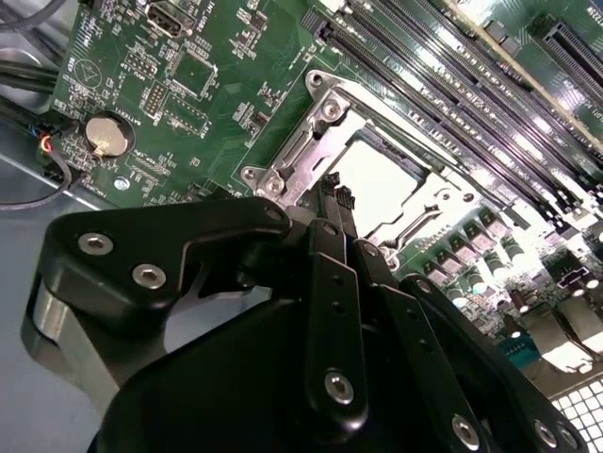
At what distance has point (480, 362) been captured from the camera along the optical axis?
0.093m

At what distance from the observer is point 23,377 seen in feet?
0.430

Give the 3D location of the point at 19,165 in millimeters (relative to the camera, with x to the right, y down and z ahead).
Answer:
(-143, -30, 187)

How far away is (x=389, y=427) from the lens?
68 millimetres

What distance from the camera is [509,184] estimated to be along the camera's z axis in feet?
0.572

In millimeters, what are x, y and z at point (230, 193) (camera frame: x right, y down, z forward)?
(-37, -16, 195)

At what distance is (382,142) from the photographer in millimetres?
171

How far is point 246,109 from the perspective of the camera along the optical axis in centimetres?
17.0

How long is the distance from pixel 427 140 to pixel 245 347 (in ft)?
0.443

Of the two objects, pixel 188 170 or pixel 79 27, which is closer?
pixel 79 27

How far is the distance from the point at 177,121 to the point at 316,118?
66mm

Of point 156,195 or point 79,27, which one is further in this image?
point 156,195

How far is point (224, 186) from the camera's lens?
0.193 metres

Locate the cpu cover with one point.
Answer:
(301, 156)

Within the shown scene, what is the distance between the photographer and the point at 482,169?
0.177 m

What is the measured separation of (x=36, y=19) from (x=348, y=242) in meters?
0.175

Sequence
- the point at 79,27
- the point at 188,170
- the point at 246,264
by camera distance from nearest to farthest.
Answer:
1. the point at 246,264
2. the point at 79,27
3. the point at 188,170

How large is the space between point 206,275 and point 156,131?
108 millimetres
